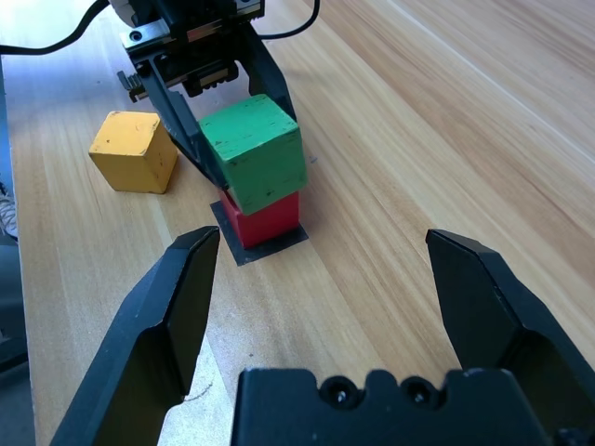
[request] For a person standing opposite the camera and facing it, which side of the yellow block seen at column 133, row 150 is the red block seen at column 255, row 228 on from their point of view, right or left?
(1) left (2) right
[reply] 1
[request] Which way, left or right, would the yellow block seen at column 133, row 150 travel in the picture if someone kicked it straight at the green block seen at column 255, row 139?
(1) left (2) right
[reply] 2
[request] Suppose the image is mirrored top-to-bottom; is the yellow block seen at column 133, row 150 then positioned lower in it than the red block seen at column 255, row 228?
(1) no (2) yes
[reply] 2
